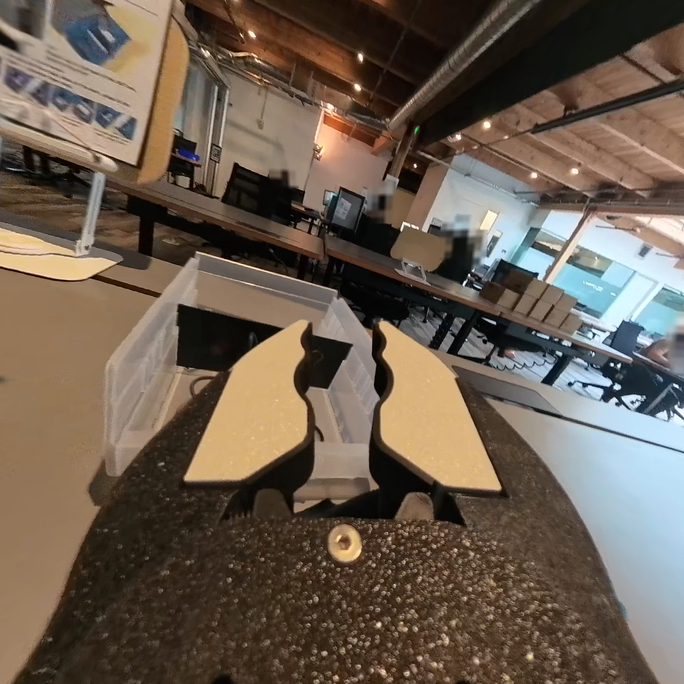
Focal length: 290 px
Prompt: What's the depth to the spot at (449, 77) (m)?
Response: Close to 3.272 meters.

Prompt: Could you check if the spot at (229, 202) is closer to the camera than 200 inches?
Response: yep

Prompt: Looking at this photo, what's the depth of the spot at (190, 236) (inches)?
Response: Roughly 147.5 inches.

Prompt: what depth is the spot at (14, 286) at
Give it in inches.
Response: Its depth is about 14.0 inches.

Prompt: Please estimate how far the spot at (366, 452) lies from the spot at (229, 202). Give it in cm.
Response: About 295.7 centimeters, straight-line.

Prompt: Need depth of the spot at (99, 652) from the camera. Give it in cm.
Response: Close to 3.8 centimeters.

